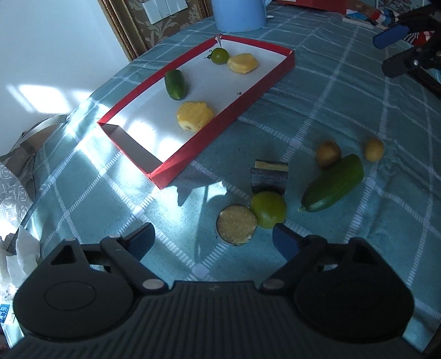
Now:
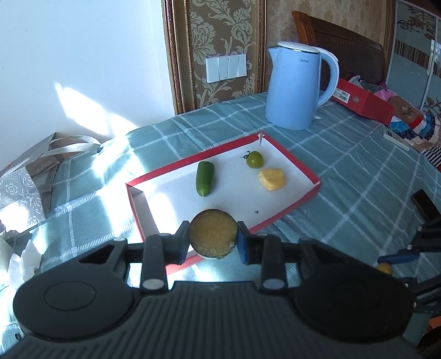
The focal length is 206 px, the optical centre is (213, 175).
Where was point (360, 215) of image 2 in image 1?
[347, 75]
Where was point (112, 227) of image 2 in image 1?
[98, 169]
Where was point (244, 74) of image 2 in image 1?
[185, 6]
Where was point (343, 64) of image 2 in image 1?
out of view
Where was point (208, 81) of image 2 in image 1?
[152, 22]
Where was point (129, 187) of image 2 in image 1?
[102, 125]
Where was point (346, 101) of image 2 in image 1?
[294, 0]
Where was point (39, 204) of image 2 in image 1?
[23, 191]
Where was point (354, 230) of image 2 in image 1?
[347, 87]
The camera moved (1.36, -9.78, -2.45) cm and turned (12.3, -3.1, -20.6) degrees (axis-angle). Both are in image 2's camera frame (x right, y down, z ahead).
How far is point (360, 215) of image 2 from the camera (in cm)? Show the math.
In image 1: (347, 75)
Lens distortion: too large to triangulate
Depth by eye ≈ 31.9 cm
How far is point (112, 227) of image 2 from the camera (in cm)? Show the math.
In image 1: (98, 169)
Lens distortion: too large to triangulate
Depth by eye ≈ 32.0 cm
